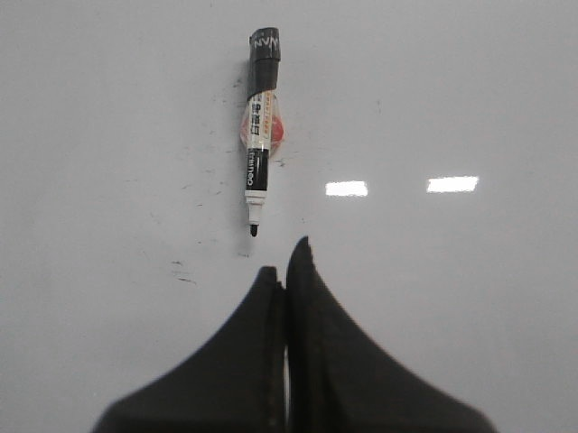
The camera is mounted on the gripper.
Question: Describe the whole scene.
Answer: A black and white marker with its tip exposed lies over a round reddish object on a pale, glossy surface. The surface has a few dark smudges and two bright rectangular reflections to the right of the marker. The dark fingers of a gripper come up from the bottom of the view.

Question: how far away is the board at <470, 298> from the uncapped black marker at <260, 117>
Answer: I get 18.6 centimetres.

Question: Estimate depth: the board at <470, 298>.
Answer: Estimated at 30.1 centimetres.

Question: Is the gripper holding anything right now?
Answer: No, the gripper's dark fingers are not holding anything.

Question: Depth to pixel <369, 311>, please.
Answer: Somewhere near 30.3 centimetres.

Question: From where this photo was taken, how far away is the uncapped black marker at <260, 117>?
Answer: Its depth is about 29.5 centimetres.

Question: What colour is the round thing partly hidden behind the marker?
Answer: Red or pinkish

